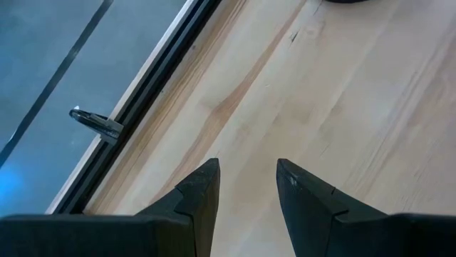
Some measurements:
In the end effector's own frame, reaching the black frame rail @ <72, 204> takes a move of 19.9cm left, 12.1cm down and 12.9cm forward.
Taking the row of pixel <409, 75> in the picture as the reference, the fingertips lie below it.
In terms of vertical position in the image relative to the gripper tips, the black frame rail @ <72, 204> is further down.
